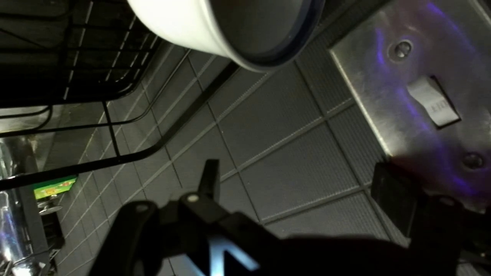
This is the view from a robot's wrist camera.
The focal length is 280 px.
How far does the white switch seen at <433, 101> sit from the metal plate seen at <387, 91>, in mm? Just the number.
23

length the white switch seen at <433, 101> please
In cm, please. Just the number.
2.5

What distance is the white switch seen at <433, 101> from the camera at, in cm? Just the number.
13.0

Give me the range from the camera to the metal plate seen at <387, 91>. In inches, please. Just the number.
5.8

